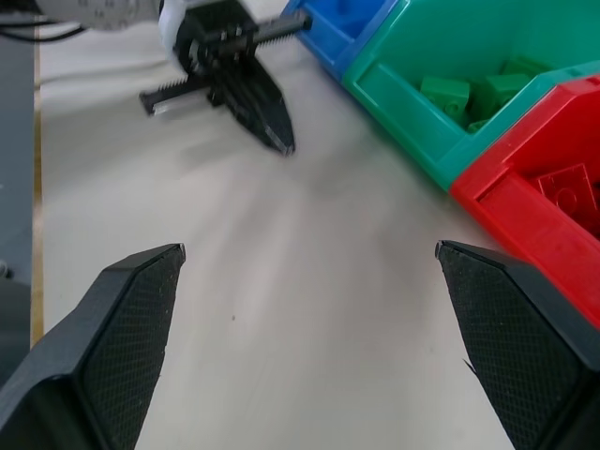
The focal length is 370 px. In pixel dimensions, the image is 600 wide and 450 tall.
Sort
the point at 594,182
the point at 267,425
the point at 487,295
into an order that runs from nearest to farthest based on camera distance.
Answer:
the point at 487,295, the point at 267,425, the point at 594,182

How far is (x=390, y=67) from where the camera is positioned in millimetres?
239

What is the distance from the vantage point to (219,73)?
243 mm

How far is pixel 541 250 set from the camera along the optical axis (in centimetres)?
15.9

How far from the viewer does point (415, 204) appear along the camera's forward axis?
9.07 inches

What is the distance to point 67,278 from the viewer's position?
18.9 centimetres

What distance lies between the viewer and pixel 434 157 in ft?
0.670

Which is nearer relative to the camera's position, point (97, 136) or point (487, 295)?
point (487, 295)

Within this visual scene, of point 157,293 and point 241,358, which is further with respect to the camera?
point 241,358

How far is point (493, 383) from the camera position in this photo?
7.6 cm

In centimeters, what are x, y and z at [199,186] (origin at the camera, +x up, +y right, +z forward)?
(2.5, -6.3, 24.5)

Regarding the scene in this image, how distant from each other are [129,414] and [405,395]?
4.91 inches

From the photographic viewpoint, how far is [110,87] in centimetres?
30.8

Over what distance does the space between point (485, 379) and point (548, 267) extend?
4.05 inches

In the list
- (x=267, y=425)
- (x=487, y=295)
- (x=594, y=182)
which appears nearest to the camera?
(x=487, y=295)

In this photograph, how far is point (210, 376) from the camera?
0.537 feet

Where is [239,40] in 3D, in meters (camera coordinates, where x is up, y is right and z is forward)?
(0.114, -0.034, 0.230)

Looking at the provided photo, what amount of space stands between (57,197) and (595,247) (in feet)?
0.912

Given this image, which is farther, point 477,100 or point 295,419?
point 477,100

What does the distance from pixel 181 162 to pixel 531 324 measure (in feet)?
0.778

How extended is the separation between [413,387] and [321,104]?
224 mm

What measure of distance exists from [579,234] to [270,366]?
0.142 m

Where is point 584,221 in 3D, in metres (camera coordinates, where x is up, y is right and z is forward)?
(0.001, 0.143, 0.180)
